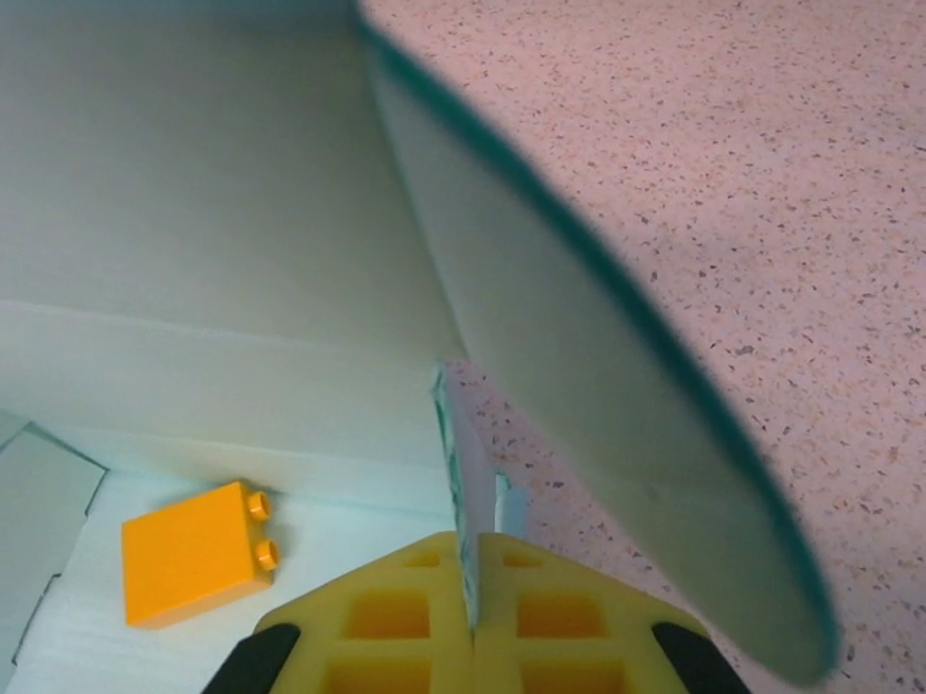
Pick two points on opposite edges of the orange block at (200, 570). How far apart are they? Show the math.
Actual size ~ 3.3 cm
Edges: (176, 503), (215, 608)
Size in pixels = sqrt((215 - 176)**2 + (608 - 503)**2) = 112 px
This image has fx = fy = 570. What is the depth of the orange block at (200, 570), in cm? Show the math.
Depth = focal length * actual size / size in pixels = 570 * 3.3 / 112 = 16.8 cm
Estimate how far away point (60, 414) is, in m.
0.158
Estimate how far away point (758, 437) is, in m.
0.201
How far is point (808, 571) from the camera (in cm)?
17.7
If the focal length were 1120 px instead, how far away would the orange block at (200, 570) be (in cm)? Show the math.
Depth = focal length * actual size / size in pixels = 1120 * 3.3 / 112 = 33.0 cm
